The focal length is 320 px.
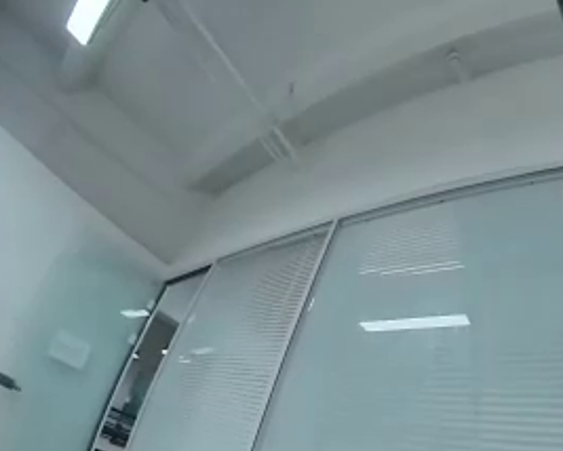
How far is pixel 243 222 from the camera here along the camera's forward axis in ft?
7.90

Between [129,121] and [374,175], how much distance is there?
8.371 feet

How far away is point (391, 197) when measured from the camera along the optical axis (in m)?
1.41

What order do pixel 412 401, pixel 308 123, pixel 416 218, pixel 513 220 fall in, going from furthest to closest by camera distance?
pixel 308 123, pixel 416 218, pixel 513 220, pixel 412 401

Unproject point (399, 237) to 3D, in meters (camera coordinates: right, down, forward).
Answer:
(0.465, 0.034, 1.230)

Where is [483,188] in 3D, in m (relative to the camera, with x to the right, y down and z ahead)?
(0.770, -0.185, 1.108)

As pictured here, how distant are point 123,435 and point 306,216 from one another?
7.546ft

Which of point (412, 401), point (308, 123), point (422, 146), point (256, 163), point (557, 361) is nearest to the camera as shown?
point (557, 361)

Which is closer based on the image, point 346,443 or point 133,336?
point 346,443

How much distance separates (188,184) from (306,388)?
9.050 ft

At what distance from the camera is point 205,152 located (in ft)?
9.97

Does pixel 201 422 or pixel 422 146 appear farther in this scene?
pixel 422 146

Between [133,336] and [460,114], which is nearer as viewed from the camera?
[460,114]

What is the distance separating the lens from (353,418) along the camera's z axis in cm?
80.1

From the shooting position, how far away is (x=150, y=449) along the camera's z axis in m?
1.40

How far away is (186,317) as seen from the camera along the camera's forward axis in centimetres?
206.1

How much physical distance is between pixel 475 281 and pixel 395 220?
0.52m

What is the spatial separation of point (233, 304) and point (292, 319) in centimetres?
53.6

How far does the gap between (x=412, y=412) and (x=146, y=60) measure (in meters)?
3.02

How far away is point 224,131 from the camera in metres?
2.84

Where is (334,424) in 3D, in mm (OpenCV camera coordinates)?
(132, 596, 830)

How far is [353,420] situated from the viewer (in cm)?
79.7

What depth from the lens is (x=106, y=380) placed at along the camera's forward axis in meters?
2.32
